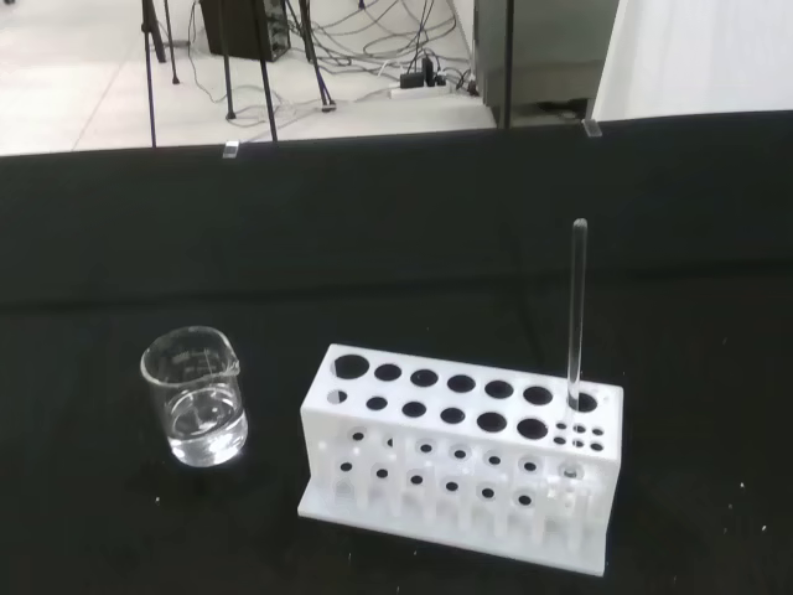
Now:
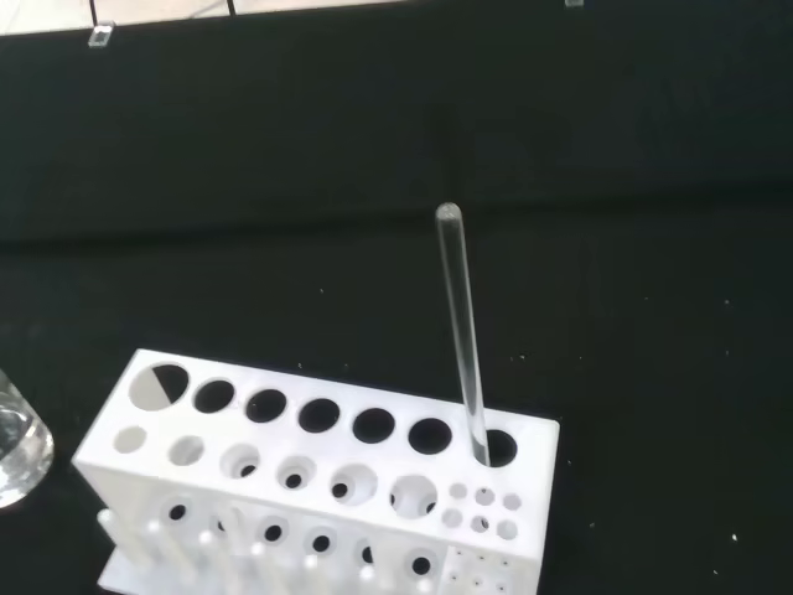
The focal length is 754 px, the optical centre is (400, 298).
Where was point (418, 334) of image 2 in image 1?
[503, 356]
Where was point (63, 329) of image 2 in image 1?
[240, 350]
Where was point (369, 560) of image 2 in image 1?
[486, 497]
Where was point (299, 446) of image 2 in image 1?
[451, 401]
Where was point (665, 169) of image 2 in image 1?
[674, 249]
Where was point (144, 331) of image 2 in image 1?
[300, 352]
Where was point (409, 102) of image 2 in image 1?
[476, 200]
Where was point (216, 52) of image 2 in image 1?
[323, 164]
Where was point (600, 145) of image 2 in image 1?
[624, 232]
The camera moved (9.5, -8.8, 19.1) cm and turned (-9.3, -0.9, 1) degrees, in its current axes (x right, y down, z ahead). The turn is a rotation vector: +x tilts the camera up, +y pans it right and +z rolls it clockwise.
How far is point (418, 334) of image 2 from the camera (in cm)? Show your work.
Match in image 1: (503, 356)
Lens distortion: small
With the camera's turn undone = (503, 356) rotated by (9.3, 0.9, -1) degrees = (515, 231)
Disparity in y = 231 − 334 = -103 px
Pixels from centre = 231 − 298 = -67 px
Depth = (focal length × move down − pixels from centre × move ahead) ÷ disparity = (754 × (-8.8) − (-67) × 19.1) ÷ (-103) = (-6635.2 − (-1279.7)) ÷ (-103) = -5355.5 ÷ (-103) = 52.0 cm
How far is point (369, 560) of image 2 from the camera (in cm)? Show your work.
Match in image 1: (486, 497)
Lens distortion: small
With the camera's turn undone = (486, 497) rotated by (9.3, 0.9, -1) degrees = (498, 369)
Disparity in y = 369 − 560 = -191 px
Pixels from centre = 369 − 298 = 71 px
Depth = (focal length × move down − pixels from centre × move ahead) ÷ disparity = (754 × (-8.8) − 71 × 19.1) ÷ (-191) = (-6635.2 − 1356.1) ÷ (-191) = -7991.3 ÷ (-191) = 41.8 cm
